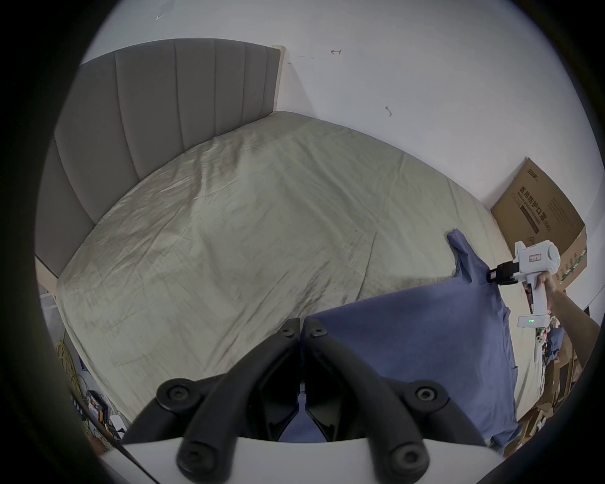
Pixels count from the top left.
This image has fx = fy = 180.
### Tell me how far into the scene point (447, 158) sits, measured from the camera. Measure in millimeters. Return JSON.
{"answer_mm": 691}

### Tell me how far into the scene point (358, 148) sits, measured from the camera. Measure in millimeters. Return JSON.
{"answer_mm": 597}

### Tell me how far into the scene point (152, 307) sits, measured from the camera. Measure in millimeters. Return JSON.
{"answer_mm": 169}

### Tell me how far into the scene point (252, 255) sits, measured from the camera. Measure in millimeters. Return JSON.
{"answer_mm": 248}

